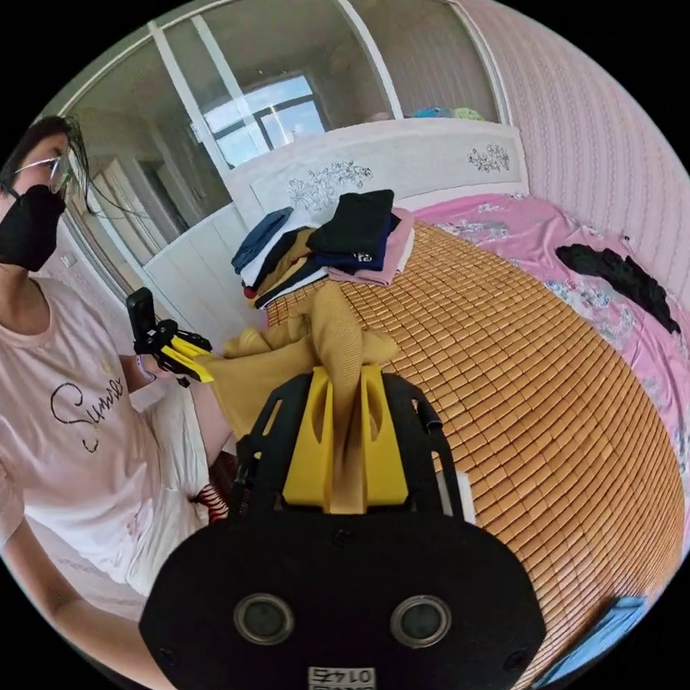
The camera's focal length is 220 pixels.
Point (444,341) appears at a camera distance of 50 centimetres.
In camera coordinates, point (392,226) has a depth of 72 centimetres.
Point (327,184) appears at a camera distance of 95 centimetres.
